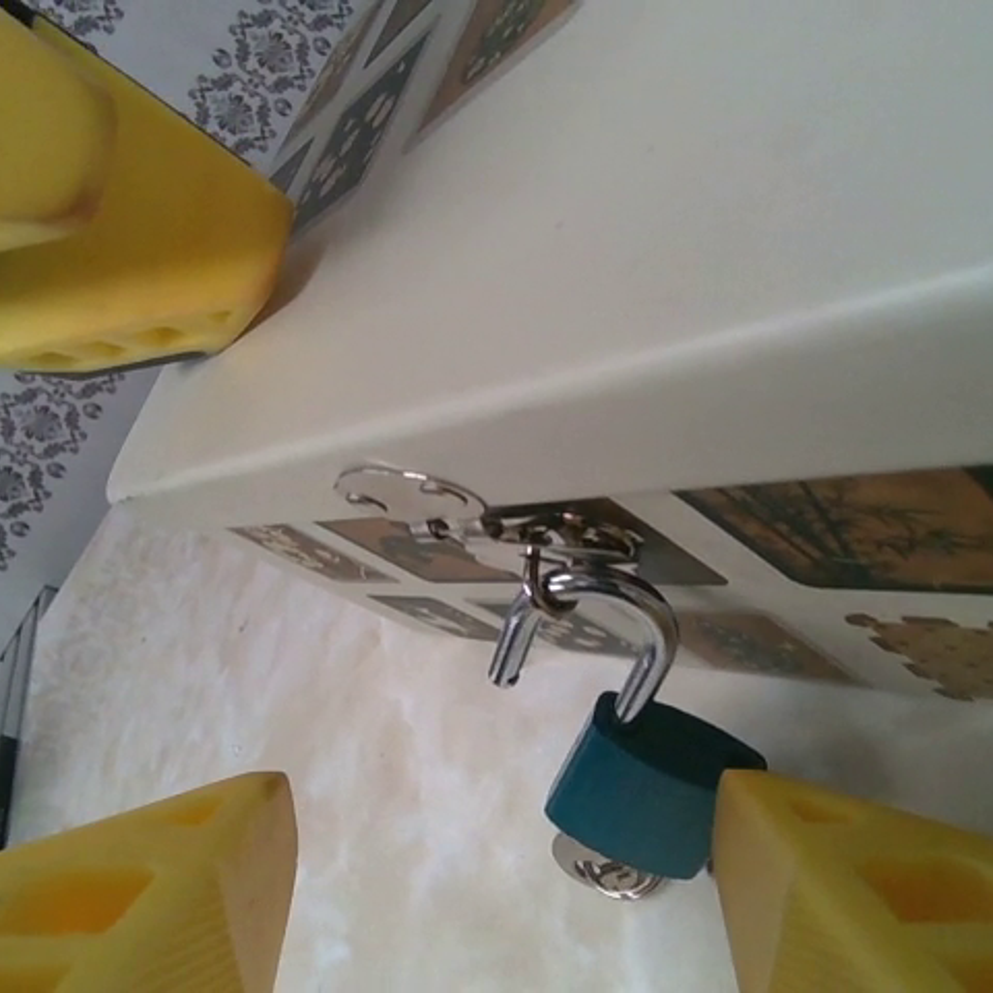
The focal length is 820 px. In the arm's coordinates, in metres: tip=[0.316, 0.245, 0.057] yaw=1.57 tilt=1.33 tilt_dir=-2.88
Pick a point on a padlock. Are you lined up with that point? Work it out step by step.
Padlock: at (650, 787)
Spot straight below the gripper: (612, 854)
Offset right in the picture ≈ 0.008 m
Offset up in the picture ≈ 0.006 m
Picture right, in the arm's axes = (cos(yaw), sin(yaw)) = (cos(1.57), sin(1.57)) = (0.001, 1.000)
Picture up, in the arm's axes = (-sin(yaw), cos(yaw)) = (-1.000, 0.001)
Move = offset right * picture right + offset up * picture up = 0.008 * (0.001, 1.000) + 0.006 * (-1.000, 0.001) = (-0.006, 0.008) m
New position = tip + move = (0.316, 0.245) + (-0.006, 0.008) = (0.310, 0.253) m
Length of the move = sqrt((-0.006)^2 + 0.008^2) = 0.010 m
Lined up (within 0.02 m)? 0.010 < 0.02, so yes
